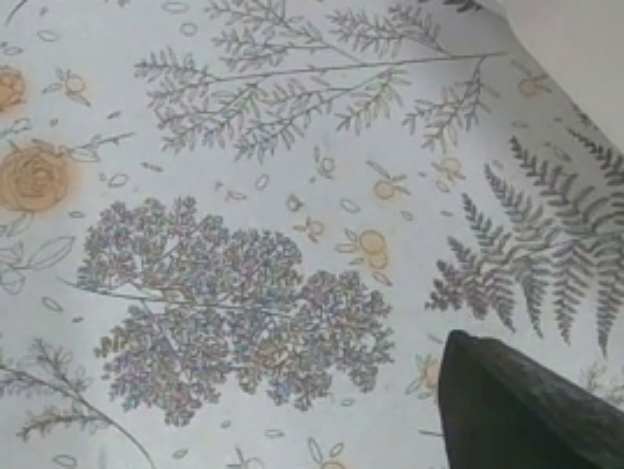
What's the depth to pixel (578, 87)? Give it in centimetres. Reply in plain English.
The picture puts pixel (578, 87) at a depth of 36.7 cm.
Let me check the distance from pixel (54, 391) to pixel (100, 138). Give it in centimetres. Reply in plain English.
In the real scene, pixel (54, 391) and pixel (100, 138) are separated by 10.3 cm, point to point.
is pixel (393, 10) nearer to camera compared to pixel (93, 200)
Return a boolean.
false
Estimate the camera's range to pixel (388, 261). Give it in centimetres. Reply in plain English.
From where the picture was taken, pixel (388, 261) is about 42.5 cm away.
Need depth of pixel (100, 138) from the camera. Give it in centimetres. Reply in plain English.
From the lens, pixel (100, 138) is about 40.0 cm away.
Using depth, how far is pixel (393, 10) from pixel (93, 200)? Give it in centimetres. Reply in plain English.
Between pixel (393, 10) and pixel (93, 200), the distance is 16.3 cm.
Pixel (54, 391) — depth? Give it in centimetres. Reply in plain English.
Pixel (54, 391) appears at a camera distance of 37.1 cm.
